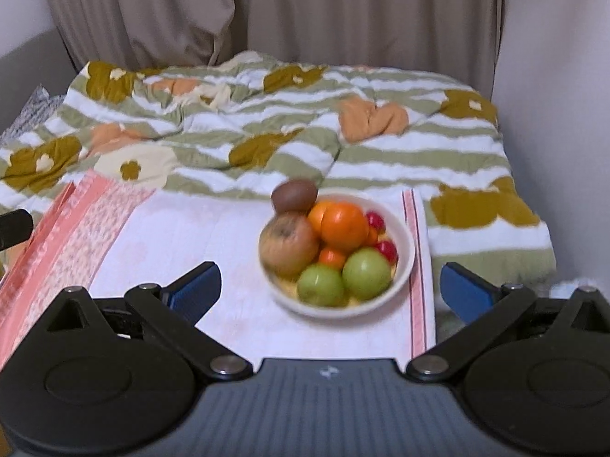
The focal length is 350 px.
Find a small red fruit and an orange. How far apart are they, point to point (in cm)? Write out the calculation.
Small red fruit: pixel (378, 225), depth ≈ 46.3 cm
Orange: pixel (345, 227), depth ≈ 39.7 cm
Offset across the image ≈ 4.9 cm
Depth offset = 46.3 - 39.7 = 6.6 cm
Distance = √(offset across the image² + depth offset²) = √(4.9² + 6.6²) = 8.2 cm
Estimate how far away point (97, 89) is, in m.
1.08
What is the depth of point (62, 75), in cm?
136.0
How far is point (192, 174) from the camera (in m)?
0.89
